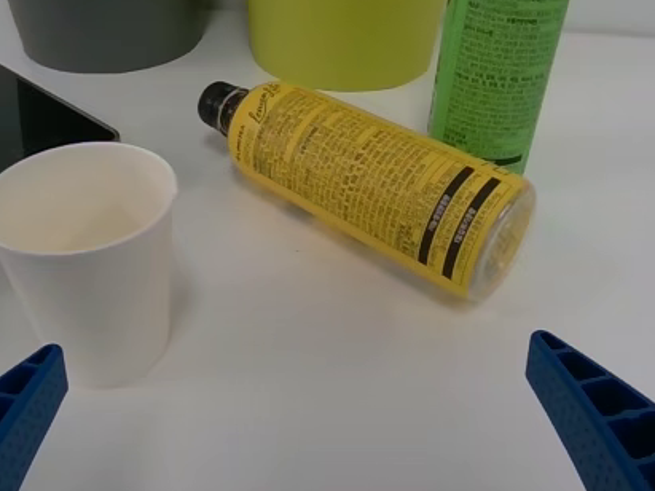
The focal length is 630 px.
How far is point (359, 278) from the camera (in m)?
0.318
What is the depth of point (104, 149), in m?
0.261
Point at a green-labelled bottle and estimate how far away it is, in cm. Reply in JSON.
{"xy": [510, 13], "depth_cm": 31.5}
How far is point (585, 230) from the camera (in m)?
0.355
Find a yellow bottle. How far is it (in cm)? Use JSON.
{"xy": [372, 182], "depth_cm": 30.0}
